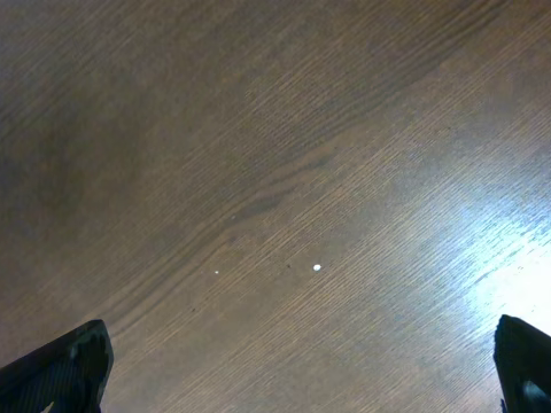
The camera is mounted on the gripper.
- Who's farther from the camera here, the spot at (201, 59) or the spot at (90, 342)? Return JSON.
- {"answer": "spot at (201, 59)"}
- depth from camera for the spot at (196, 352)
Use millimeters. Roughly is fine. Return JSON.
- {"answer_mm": 305}
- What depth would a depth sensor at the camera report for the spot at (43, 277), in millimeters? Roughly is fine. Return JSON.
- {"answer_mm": 305}
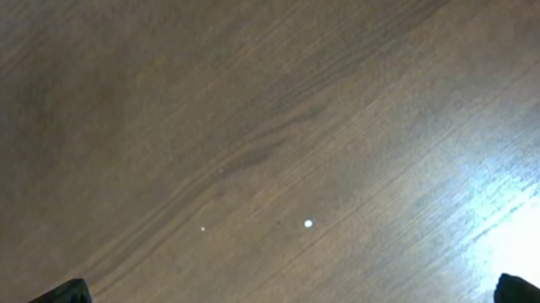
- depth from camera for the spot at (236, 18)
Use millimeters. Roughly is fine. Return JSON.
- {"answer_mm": 291}
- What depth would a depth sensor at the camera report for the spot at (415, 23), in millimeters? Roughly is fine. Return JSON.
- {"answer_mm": 289}
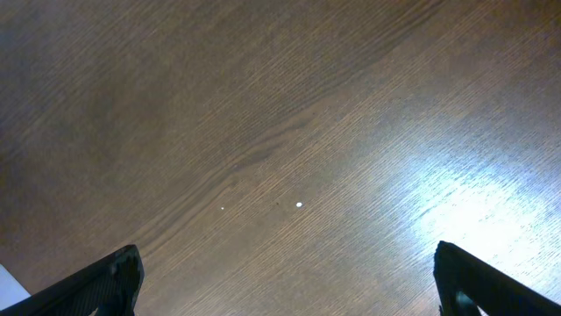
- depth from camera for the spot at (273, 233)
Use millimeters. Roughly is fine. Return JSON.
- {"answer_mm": 300}
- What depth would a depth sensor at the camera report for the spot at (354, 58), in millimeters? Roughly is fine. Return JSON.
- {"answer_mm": 289}
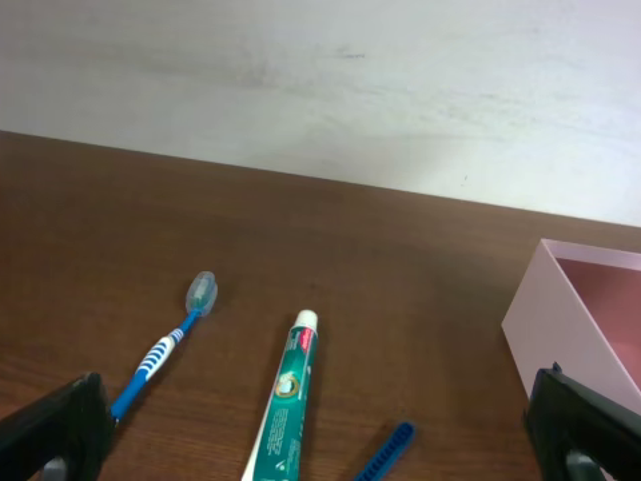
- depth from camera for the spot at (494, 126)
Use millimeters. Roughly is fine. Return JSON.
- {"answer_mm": 565}
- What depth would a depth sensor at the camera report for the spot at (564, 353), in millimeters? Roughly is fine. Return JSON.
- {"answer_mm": 292}
